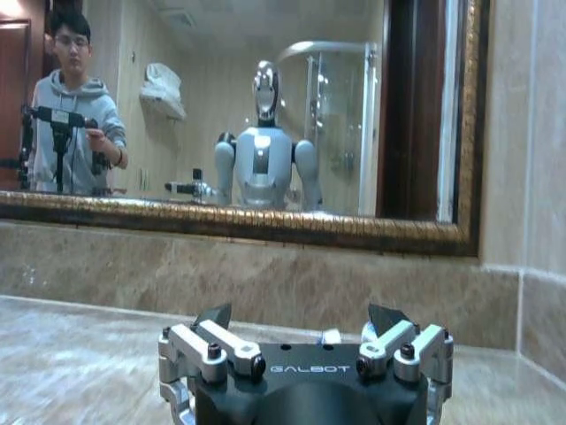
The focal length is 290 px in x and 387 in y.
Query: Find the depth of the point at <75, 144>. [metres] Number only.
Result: 1.358
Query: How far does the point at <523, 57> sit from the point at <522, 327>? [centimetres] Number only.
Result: 37.3
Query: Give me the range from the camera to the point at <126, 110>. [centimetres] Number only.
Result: 187.2
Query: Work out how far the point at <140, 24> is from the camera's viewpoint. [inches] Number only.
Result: 79.4
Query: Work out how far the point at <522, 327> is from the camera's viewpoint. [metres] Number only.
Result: 0.531
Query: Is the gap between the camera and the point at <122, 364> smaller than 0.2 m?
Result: no
